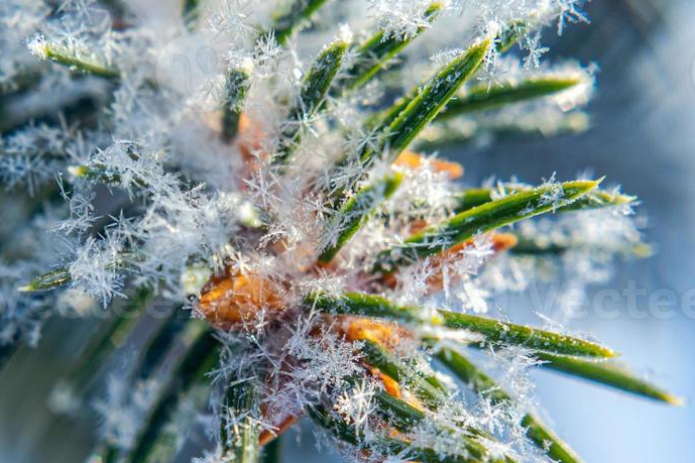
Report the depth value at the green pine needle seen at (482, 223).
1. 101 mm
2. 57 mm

2.

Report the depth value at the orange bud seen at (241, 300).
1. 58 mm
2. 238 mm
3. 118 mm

1.

